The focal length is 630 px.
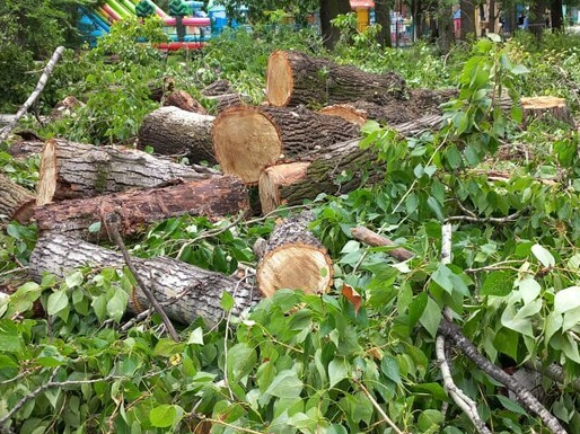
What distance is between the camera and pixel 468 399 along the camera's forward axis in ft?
5.97

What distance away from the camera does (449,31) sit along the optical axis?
1463cm

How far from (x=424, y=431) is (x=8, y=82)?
10.7 m

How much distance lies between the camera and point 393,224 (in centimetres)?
298

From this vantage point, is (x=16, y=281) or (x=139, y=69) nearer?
(x=16, y=281)

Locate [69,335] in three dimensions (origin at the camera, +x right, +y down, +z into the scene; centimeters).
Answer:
(-93, 50, 267)

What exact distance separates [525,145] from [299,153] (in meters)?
1.60

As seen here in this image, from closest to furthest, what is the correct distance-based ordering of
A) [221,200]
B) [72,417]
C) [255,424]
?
[255,424] → [72,417] → [221,200]

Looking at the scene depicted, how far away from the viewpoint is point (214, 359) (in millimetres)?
2272

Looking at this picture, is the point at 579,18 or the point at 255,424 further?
the point at 579,18

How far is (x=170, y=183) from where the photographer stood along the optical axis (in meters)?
4.58

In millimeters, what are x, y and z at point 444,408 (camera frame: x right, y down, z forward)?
(461, 574, 1878)

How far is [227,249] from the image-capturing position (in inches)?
134

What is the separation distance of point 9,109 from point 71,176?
6889 mm

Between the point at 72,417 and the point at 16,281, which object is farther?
the point at 16,281

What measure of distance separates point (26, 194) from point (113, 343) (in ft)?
9.12

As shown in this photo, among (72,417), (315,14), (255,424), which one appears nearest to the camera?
(255,424)

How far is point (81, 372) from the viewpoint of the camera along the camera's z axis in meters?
2.18

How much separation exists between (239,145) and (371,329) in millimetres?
3165

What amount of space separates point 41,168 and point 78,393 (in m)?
2.85

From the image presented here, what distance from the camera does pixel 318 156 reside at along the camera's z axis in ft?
14.2

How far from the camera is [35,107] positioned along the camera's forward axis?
792 centimetres

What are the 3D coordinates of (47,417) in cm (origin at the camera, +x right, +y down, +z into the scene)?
(-85, 71, 223)
